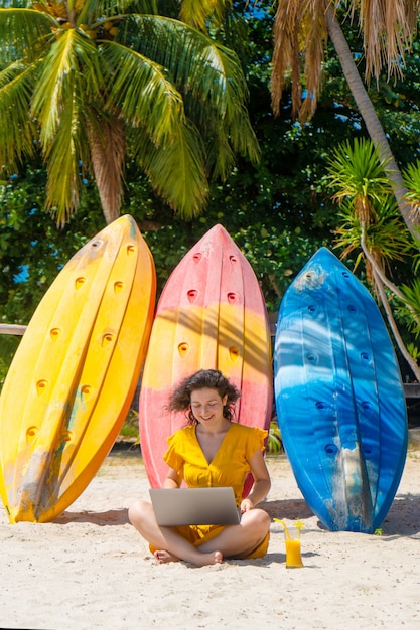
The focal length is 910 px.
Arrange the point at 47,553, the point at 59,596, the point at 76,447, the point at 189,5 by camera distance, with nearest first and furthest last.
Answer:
the point at 59,596, the point at 47,553, the point at 76,447, the point at 189,5

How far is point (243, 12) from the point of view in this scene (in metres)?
12.4

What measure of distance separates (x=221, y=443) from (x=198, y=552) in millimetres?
548

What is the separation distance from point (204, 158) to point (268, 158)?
1427mm

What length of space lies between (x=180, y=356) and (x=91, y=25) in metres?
5.64

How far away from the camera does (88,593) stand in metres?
3.89

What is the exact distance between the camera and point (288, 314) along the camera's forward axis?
6.75 metres

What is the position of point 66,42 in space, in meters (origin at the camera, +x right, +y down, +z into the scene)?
(-1.54, -2.94, 9.76)

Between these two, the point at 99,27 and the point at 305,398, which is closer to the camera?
the point at 305,398

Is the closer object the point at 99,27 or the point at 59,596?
the point at 59,596

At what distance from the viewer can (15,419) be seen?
6.24 m

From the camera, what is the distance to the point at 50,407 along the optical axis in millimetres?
6242

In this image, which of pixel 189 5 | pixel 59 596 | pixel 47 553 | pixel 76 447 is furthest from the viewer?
pixel 189 5

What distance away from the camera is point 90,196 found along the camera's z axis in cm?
1193

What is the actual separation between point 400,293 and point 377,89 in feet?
15.8

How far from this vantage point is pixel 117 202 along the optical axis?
1080cm

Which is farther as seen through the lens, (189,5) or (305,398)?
(189,5)

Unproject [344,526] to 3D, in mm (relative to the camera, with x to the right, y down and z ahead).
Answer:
(828, 1300, 5555)

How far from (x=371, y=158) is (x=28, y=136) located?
4848 mm

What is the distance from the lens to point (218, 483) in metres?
4.50

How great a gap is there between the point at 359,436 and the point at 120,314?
205 cm

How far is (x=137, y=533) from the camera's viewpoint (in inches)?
224

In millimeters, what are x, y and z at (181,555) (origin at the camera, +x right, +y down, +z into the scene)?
(-137, 1164, 4387)
